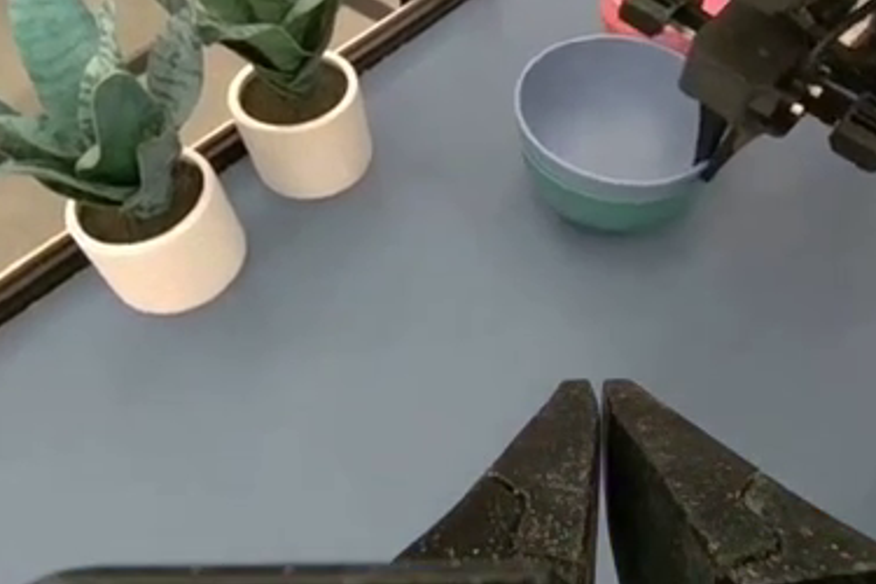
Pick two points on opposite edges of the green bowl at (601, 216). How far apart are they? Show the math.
Actual span ≈ 10.6 cm
Edge pixels: (535, 188), (682, 214)
Span in pixels = sqrt((682 - 535)^2 + (214 - 188)^2) = 149 px
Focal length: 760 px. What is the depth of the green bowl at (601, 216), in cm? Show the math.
Distance = focal length * actual span / span in pixels = 760 * 10.6 / 149 = 54.1 cm
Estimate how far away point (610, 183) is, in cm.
48.4
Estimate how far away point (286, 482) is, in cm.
46.3
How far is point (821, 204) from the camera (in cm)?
59.9
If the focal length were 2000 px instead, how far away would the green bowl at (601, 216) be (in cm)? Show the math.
Distance = focal length * actual span / span in pixels = 2000 * 10.6 / 149 = 142.3 cm
